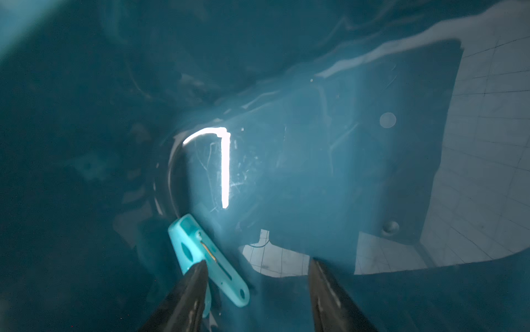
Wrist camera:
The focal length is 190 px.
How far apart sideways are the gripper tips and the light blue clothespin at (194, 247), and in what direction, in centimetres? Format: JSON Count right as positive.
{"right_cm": -3.3}
